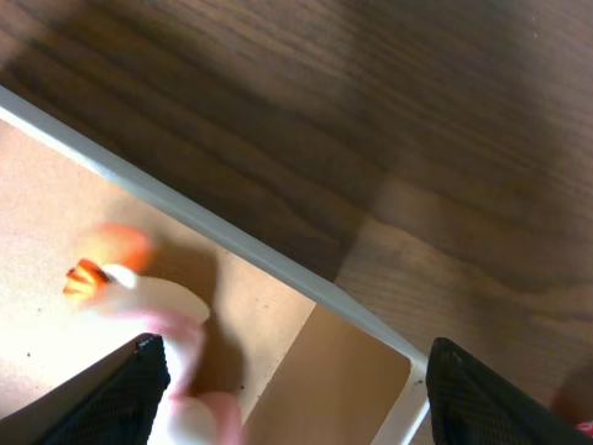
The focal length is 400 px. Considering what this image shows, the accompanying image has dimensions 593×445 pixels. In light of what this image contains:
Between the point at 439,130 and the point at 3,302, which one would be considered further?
the point at 439,130

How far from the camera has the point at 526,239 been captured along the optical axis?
244 mm

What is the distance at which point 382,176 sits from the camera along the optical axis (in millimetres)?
216

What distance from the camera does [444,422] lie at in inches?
3.38

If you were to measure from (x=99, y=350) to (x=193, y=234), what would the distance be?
0.230ft

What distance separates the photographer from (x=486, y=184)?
0.233 m

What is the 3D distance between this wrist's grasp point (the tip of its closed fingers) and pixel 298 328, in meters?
0.120

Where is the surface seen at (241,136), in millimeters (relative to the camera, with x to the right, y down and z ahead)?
(-27, -42, 196)

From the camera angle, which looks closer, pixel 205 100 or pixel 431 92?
pixel 205 100

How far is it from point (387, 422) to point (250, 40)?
0.172m

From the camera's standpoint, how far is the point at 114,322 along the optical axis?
182 mm

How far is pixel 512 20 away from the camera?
22.5cm

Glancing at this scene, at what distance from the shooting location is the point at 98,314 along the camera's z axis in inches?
7.16

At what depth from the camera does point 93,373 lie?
0.251 ft

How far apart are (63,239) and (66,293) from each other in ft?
0.083

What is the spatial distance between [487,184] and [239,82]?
15.1cm

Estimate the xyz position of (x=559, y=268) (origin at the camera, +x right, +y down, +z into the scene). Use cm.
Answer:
(16.5, 2.9, 25.2)

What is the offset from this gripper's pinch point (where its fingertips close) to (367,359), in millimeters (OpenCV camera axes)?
(28, 16, 53)

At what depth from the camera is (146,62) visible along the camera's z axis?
0.182 meters

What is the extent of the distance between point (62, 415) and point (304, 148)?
162mm

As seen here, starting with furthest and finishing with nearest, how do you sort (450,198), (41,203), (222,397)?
(450,198) → (222,397) → (41,203)

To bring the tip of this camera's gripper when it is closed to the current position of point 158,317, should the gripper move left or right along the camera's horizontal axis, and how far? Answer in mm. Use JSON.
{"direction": "left", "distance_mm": 62}

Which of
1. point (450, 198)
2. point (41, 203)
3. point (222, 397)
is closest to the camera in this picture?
point (41, 203)

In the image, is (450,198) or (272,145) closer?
(272,145)

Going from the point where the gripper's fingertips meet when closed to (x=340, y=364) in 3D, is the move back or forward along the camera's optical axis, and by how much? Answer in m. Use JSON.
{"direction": "forward", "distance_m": 0.068}

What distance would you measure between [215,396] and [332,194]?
0.392 feet

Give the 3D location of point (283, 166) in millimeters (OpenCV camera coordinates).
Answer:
(-6, -28, 202)
